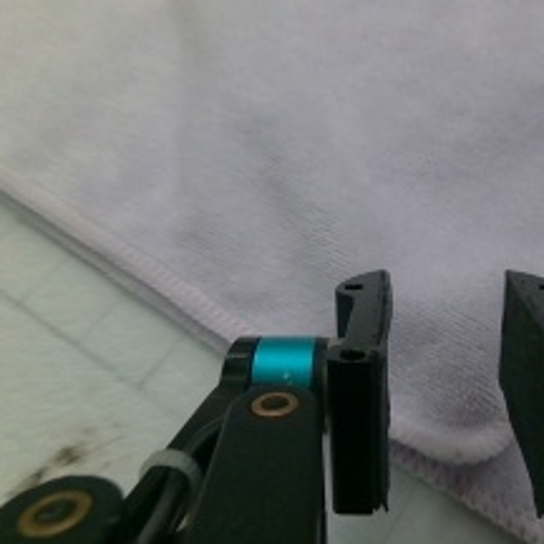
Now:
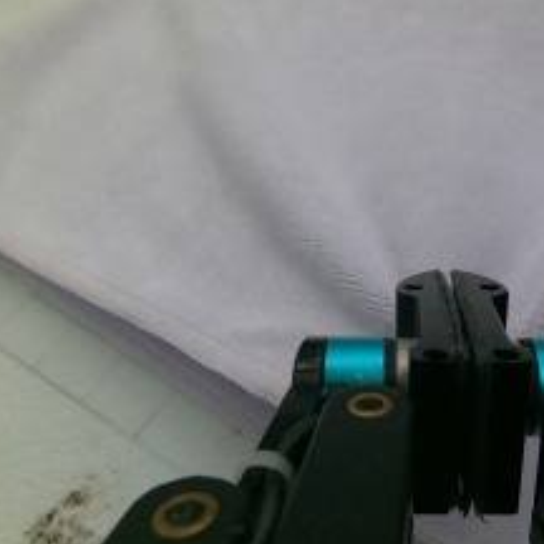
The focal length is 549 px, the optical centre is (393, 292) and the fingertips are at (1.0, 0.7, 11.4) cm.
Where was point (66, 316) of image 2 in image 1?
[59, 245]
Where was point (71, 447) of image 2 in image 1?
[64, 395]
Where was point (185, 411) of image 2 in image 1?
[197, 359]
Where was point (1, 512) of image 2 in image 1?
out of view
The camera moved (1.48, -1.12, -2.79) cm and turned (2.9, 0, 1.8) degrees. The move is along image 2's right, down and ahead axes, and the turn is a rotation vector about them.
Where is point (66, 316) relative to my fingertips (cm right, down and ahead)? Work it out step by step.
Same point in image 1: (59, 245)
Lens distortion: small
With the camera's turn undone = (59, 245) rotated by (-2.9, 0, -1.8) degrees = (59, 283)
Disparity in y = 283 - 316 = -33 px
Pixels from centre = 283 - 292 = -9 px
Depth = (focal length × move down - pixels from centre × move ahead) / disparity = (549 × (-1.12) - (-9) × (-2.79)) / (-33) = (-614.88 - 25.11) / (-33) = -639.99 / (-33) = 19.4 cm
Right of the camera ≈ -11.7 cm
Down from the camera ≈ 0.8 cm
From the fingertips = (right, down, depth) - fingertips = (-11.7, 0.8, 19.4) - (1.0, 0.7, 11.4) = (-12.7, 0.1, 8.0) cm
Would closing now pinch that exact spot? no
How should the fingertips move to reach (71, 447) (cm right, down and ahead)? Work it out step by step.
Same point in image 1: (64, 395)
Lens distortion: small, but there's too little parallax to triangulate reliably
Estimated depth ≈ 16.2 cm
Right of the camera = (x - centre x) × depth / focal length = (71 - 393) × 16.2 / 549 = -9.5 cm
Down from the camera = (y - centre y) × depth / focal length = (447 - 292) × 16.2 / 549 = 4.6 cm
From the fingertips = (right, down, depth) - fingertips = (-9.5, 4.6, 16.2) - (1.0, 0.7, 11.4) = (-10.5, 3.9, 4.8) cm
Would closing now pinch that exact spot? no
